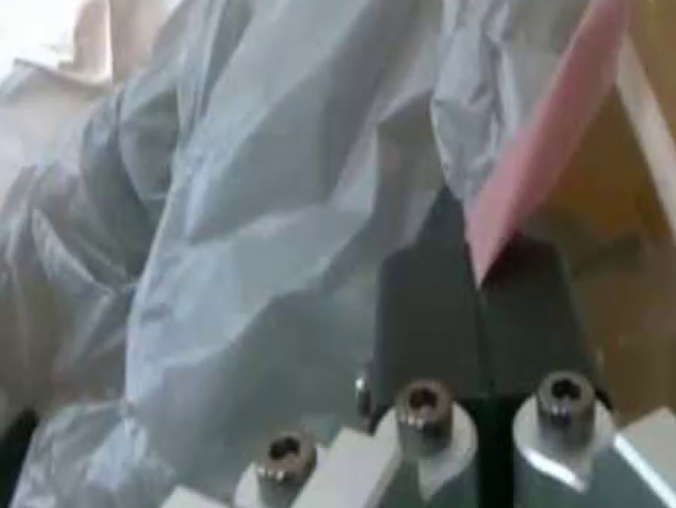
Find the real distance, not the image one, between the surface at (468, 157) and the surface at (569, 394). A rough figure will do.
0.04 m
When you look at this photo, can you tell me which of the two, the surface at (37, 352) or the surface at (366, 69), is positioned farther away from the camera that took it?
The surface at (37, 352)
In three-dimensional space, how far apart are the surface at (471, 179) and the surface at (366, 69)? A rough figure will do.
0.03 m
From the camera, how far is the surface at (21, 393)? A rough figure will do.
0.25 m
